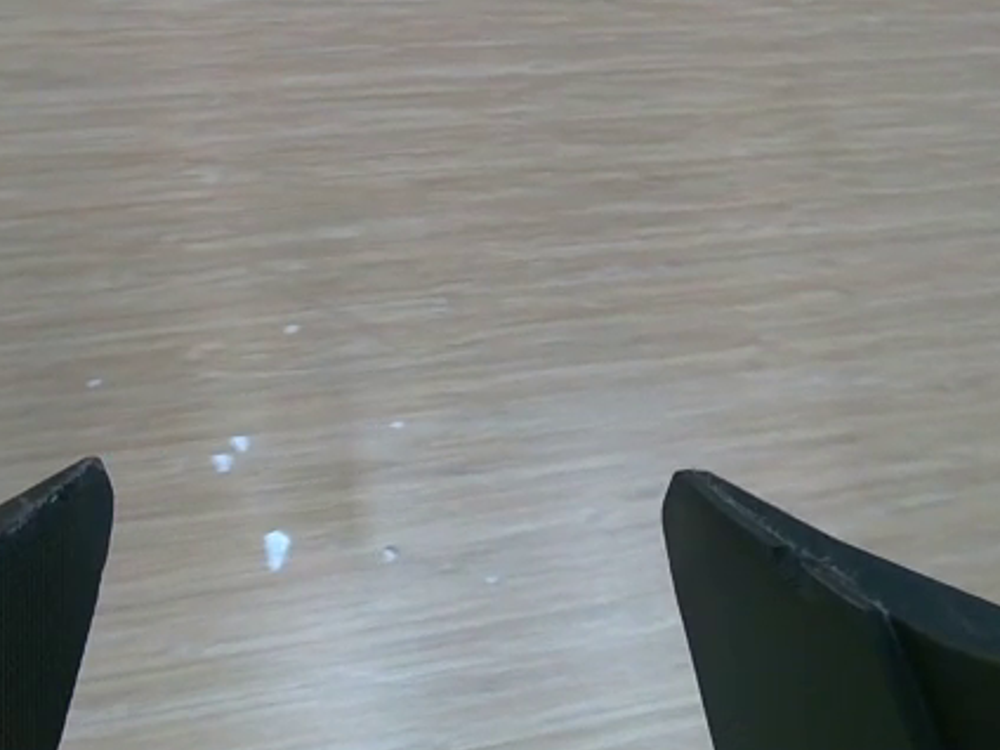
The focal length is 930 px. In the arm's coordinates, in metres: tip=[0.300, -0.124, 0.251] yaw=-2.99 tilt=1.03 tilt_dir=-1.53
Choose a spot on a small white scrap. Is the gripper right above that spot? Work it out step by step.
Small white scrap: at (277, 545)
Where the gripper would land: (297, 504)
Offset right in the image ~ -0.008 m
Offset up in the image ~ -0.017 m
Image right, in the arm's axes = (cos(yaw), sin(yaw)) = (cos(-2.99), sin(-2.99)) = (-0.989, -0.151)
Image up, in the arm's axes = (-sin(yaw), cos(yaw)) = (0.151, -0.989)
Move = offset right * image right + offset up * image up = -0.008 * (-0.989, -0.151) + (-0.017) * (0.151, -0.989) = (0.005, 0.018) m
Target = tip + move = (0.300, -0.124) + (0.005, 0.018) = (0.305, -0.106) m
Distance to move = sqrt(0.005**2 + 0.018**2) = 0.019 m
Lined up (within 0.02 m)? 0.019 < 0.02, so yes
